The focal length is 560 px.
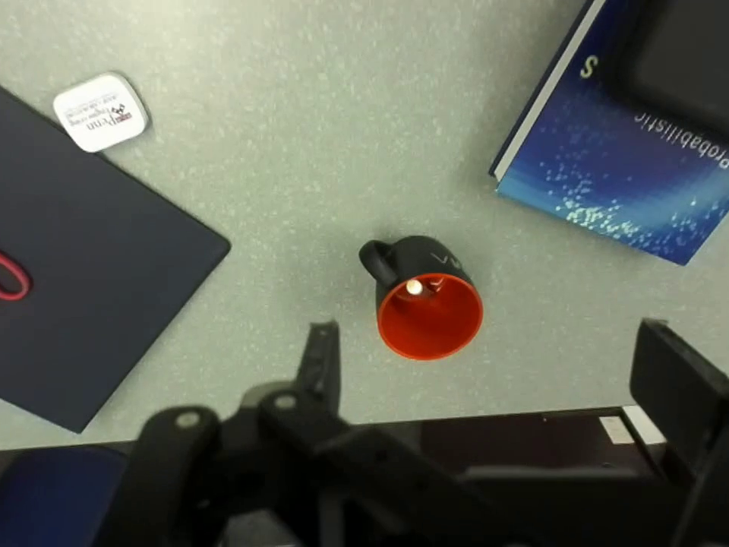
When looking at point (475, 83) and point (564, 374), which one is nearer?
point (475, 83)

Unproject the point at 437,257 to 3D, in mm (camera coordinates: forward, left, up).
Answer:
(457, -60, 13)

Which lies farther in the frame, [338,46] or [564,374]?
[564,374]

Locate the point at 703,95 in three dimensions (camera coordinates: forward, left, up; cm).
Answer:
(37.5, -23.1, 12.1)

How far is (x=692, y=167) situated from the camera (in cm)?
46.0

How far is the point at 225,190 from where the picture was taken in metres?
0.482

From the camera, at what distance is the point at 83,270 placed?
0.502m

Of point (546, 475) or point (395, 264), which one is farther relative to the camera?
point (395, 264)

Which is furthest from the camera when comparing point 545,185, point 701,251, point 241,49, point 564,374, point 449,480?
point 564,374

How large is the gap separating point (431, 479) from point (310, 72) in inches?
15.84

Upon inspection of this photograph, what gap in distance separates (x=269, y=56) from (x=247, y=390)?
1.119 feet

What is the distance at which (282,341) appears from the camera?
568 millimetres

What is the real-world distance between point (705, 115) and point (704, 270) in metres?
0.235

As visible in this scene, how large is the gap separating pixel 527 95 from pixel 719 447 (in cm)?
41.2

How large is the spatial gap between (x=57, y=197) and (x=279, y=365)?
0.257 m

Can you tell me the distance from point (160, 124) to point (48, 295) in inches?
7.59

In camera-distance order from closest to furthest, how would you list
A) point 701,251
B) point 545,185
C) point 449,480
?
point 449,480 → point 545,185 → point 701,251

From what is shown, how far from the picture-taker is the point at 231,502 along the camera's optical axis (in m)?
0.114

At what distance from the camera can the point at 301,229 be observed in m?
0.504

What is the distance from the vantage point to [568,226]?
0.521 metres

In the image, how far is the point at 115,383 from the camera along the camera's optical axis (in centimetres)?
56.2

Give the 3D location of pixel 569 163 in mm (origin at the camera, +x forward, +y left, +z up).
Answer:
(452, -168, 90)

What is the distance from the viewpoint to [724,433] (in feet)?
0.316
